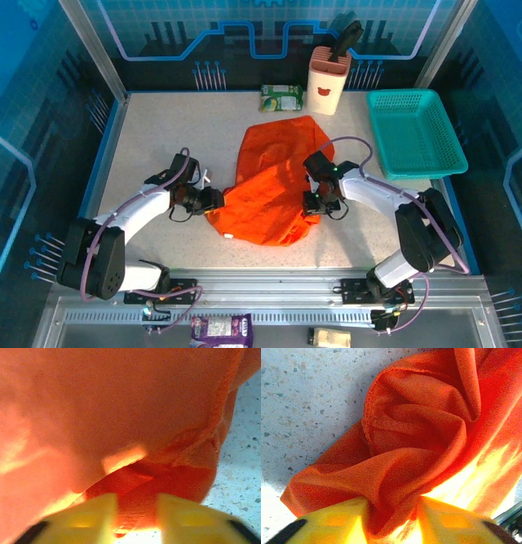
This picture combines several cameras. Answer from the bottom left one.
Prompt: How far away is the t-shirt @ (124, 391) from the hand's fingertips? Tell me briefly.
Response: The t-shirt @ (124, 391) is located 58 millimeters from the end effector's fingertips.

